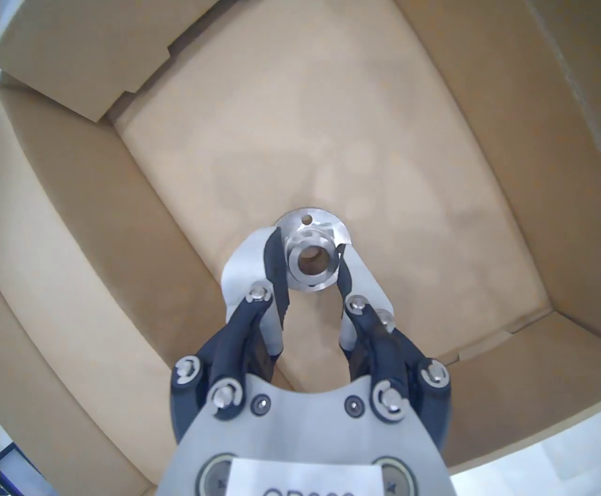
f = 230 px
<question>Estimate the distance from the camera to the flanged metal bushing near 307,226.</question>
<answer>143 mm</answer>
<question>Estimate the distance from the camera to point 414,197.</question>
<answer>135 mm</answer>
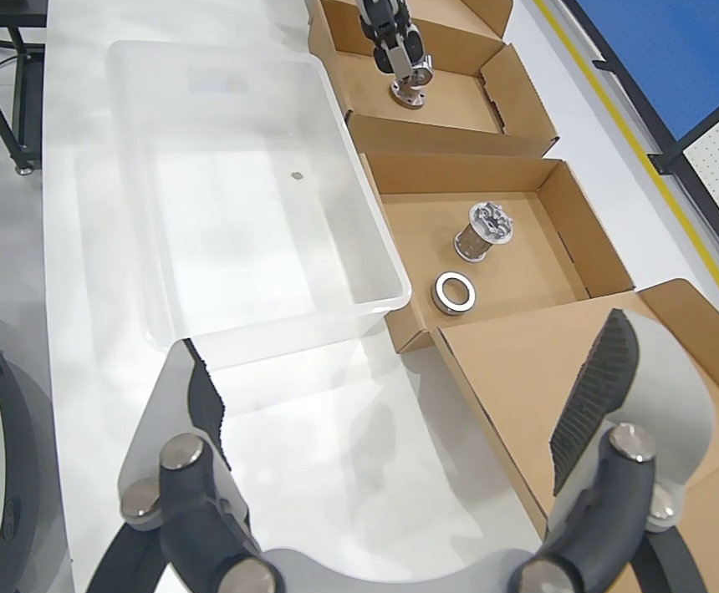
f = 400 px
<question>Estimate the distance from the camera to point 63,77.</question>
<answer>448 mm</answer>
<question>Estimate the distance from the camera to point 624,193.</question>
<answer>1655 mm</answer>
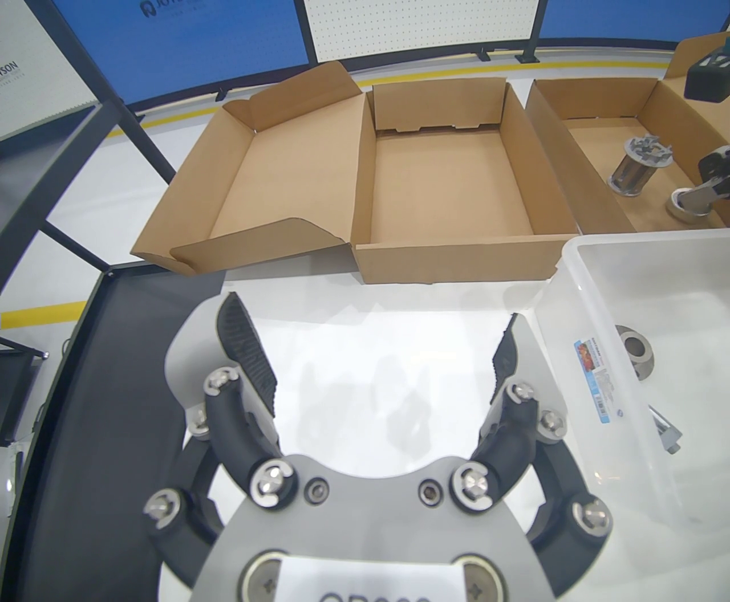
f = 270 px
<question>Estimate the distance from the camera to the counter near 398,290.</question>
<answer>304 mm</answer>
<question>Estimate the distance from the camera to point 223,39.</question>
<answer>1526 mm</answer>
